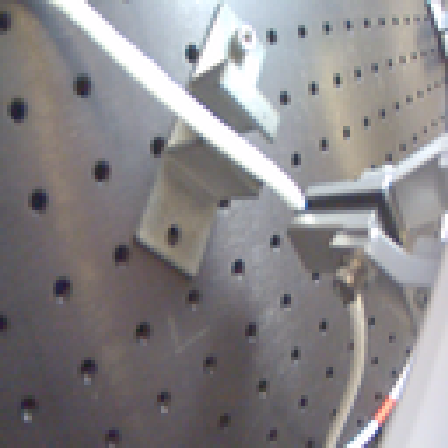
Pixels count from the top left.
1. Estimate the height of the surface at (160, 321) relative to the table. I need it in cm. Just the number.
0.0
